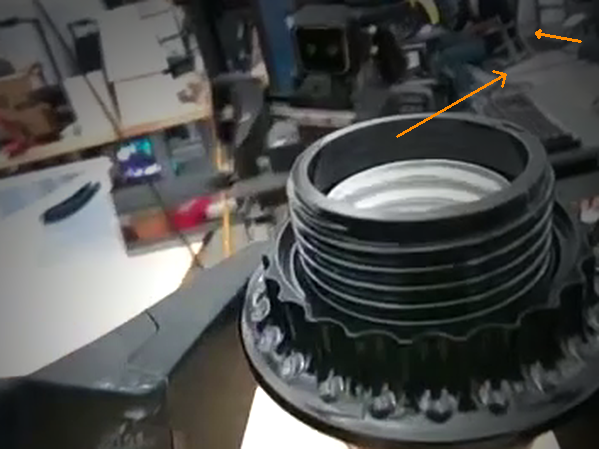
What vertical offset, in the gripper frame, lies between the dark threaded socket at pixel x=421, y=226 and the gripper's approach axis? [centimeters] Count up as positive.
2.4

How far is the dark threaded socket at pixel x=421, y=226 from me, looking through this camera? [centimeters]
7.1

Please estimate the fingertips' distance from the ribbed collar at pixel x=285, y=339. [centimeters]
3.6

